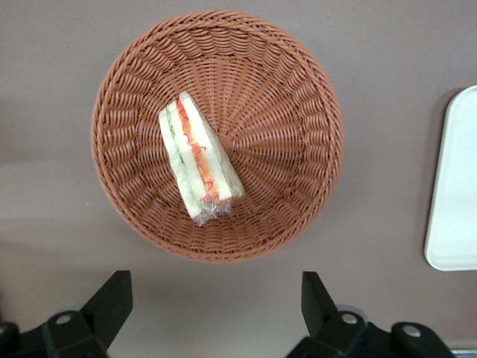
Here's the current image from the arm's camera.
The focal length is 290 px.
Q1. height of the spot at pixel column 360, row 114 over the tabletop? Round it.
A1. about 0 inches

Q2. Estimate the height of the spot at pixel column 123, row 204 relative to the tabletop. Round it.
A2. about 2 inches

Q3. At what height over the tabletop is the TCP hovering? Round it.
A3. about 10 inches

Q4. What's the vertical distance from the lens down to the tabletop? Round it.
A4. about 15 inches

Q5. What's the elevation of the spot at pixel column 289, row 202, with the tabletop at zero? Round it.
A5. about 1 inch

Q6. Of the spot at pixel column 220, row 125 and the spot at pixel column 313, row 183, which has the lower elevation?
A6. the spot at pixel column 220, row 125

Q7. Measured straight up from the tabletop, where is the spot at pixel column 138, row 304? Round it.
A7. about 0 inches

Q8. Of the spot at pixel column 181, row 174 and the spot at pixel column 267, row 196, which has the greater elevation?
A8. the spot at pixel column 181, row 174

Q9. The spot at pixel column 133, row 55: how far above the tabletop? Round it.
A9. about 2 inches

